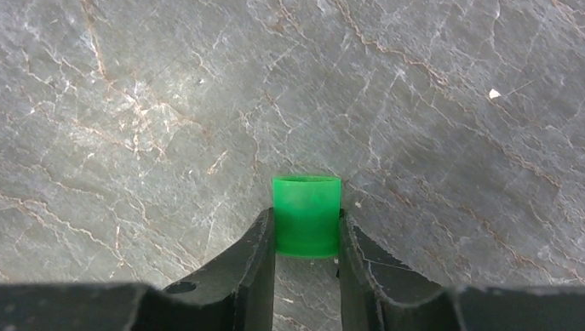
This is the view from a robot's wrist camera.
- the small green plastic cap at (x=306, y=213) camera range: 5.4in
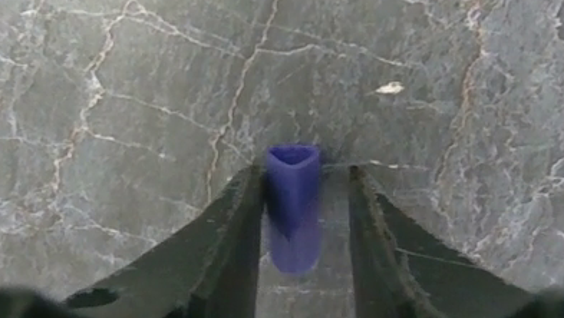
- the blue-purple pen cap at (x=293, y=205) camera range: 5.7in
